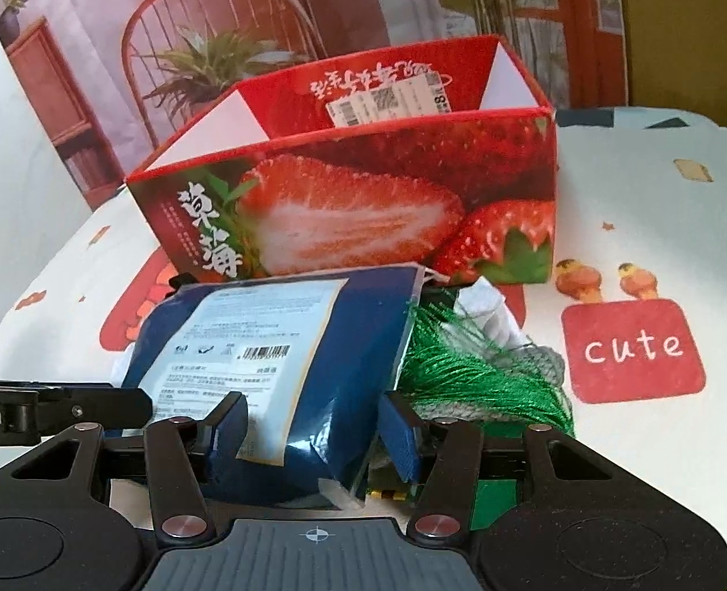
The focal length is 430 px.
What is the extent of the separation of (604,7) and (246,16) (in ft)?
1.909

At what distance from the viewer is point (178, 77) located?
68.8cm

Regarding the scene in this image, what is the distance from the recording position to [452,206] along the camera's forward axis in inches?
10.22

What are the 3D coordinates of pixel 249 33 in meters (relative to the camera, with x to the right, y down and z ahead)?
(-0.181, -0.448, 0.616)

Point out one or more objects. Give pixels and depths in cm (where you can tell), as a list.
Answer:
- open red strawberry box (356, 196): 26.8 cm
- white label (286, 352): 16.7 cm
- green tassel (482, 375)

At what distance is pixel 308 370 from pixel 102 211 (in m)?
0.652

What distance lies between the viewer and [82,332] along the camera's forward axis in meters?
0.378

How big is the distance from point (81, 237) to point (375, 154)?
0.560 m

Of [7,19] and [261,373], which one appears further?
[7,19]

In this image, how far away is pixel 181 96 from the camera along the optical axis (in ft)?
2.353

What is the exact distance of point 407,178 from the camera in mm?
252

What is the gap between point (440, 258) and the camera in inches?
11.46

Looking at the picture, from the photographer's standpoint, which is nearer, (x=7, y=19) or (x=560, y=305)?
(x=560, y=305)

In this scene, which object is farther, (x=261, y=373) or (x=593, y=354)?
(x=593, y=354)

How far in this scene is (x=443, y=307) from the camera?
0.215 metres

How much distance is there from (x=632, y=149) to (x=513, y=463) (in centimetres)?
46.0

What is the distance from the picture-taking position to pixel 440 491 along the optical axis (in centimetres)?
6.7

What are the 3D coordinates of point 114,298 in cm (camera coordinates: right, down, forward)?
(-26.8, 0.2, 41.0)
